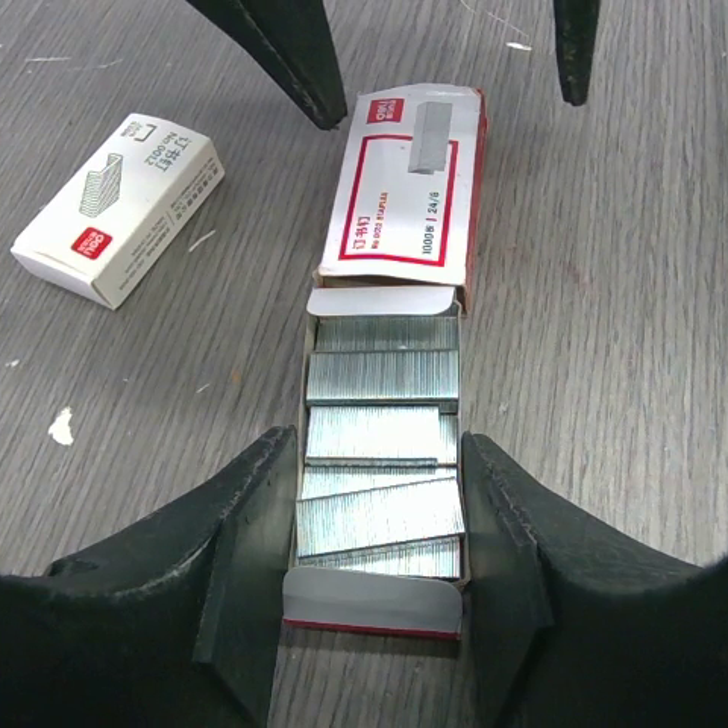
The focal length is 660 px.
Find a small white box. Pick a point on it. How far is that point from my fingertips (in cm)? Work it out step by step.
Where the fingertips would meet: pixel (378, 447), depth ~ 14.9 cm
Small white box: pixel (97, 235), depth ~ 17.4 cm
Forward = object depth - fingertip depth = 17.4 - 14.9 = 2.5 cm
Right of the fingertips ~ -7.5 cm
Down from the fingertips ~ -5.3 cm
Straight-line distance = sqrt(forward**2 + right**2 + down**2) = sqrt(2.5**2 + (-7.5)**2 + (-5.3)**2) = 9.5 cm
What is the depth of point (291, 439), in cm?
13.9
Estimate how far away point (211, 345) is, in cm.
17.5
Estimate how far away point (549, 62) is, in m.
0.214
